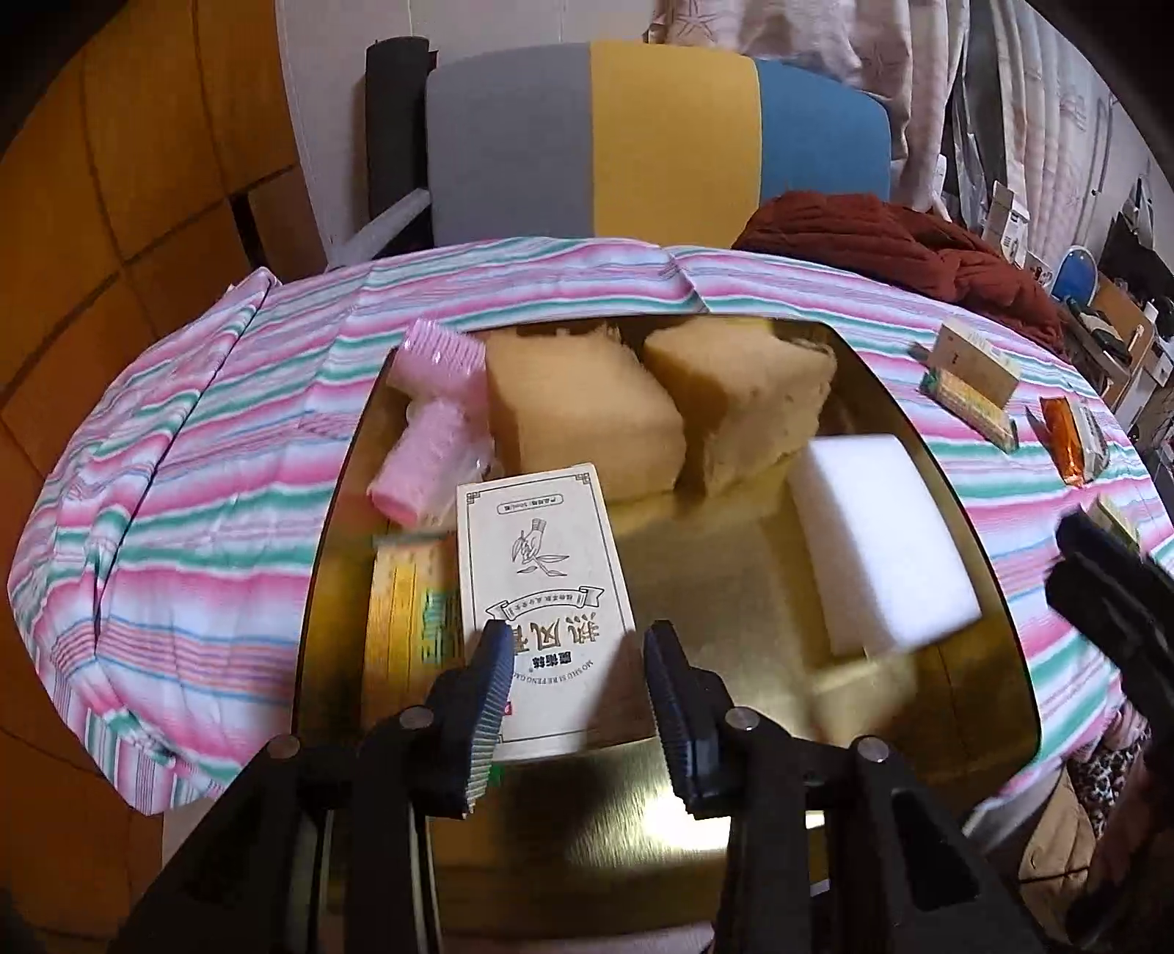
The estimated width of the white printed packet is 49 mm.
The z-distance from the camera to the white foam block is 140 mm.
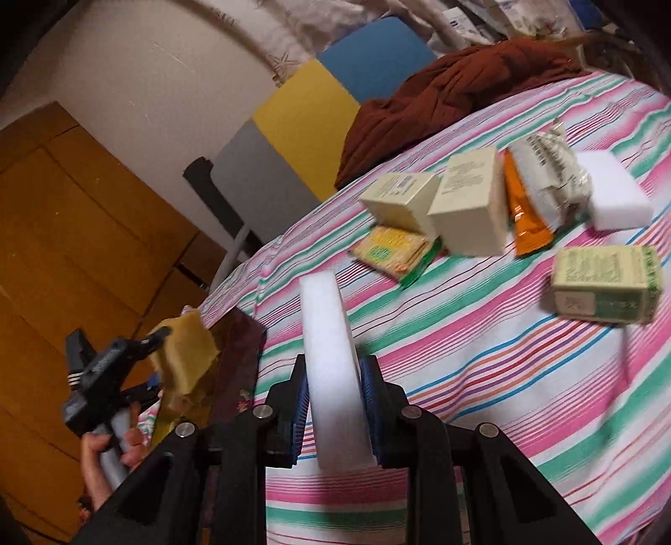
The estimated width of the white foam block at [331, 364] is 22 mm.
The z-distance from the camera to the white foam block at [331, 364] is 108 mm.
